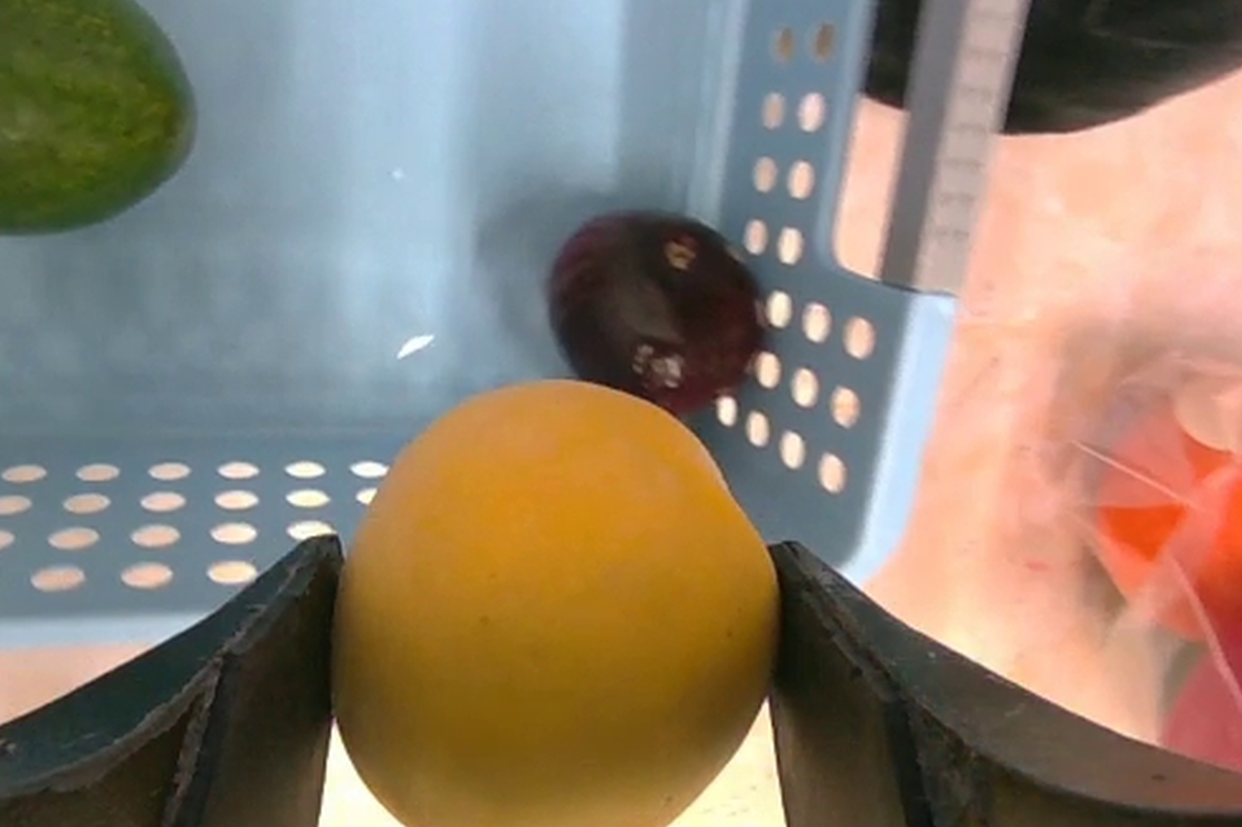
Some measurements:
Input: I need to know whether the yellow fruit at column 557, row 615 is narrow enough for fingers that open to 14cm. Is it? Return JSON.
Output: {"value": true}
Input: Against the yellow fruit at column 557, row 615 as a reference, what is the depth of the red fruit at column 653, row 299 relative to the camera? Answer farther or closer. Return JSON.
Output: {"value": "farther"}
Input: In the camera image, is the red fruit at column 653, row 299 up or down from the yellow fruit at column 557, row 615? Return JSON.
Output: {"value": "up"}
